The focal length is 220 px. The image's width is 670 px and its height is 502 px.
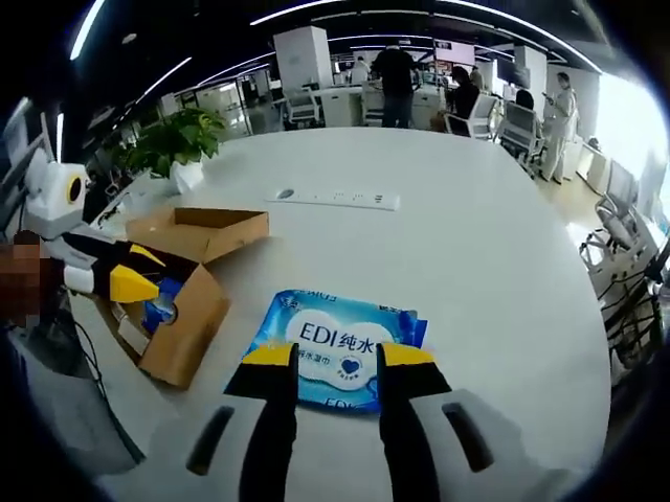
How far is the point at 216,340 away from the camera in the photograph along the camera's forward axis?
0.250 m

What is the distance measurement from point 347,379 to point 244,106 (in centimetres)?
631.2

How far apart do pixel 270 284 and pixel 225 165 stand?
669 mm

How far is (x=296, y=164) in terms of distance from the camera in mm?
622

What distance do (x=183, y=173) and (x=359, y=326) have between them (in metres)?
0.749

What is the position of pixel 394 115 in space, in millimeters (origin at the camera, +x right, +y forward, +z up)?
(714, 2290, 1613)

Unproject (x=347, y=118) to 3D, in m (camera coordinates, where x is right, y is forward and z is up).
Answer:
(0.156, 2.681, 1.778)

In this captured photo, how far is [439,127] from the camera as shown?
2108 millimetres

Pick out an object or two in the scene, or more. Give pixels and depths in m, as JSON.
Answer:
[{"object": "white table", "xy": [491, 261], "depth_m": 0.285}, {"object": "potted plant", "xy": [180, 141], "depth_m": 0.502}, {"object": "shoe box", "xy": [178, 303], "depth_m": 0.198}, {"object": "white power strip", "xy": [333, 197], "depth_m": 0.460}, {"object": "blue wipes pack", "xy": [337, 348], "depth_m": 0.197}]

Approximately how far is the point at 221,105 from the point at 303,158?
6176 mm

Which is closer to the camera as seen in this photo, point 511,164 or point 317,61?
point 511,164

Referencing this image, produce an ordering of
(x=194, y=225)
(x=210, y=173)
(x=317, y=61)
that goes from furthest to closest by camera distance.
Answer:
1. (x=317, y=61)
2. (x=210, y=173)
3. (x=194, y=225)

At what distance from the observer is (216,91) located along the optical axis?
4.383 meters

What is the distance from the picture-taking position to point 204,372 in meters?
0.215

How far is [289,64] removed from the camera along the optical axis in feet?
12.452

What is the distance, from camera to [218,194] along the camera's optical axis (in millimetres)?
567

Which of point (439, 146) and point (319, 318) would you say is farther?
point (439, 146)

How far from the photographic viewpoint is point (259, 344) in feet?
0.661
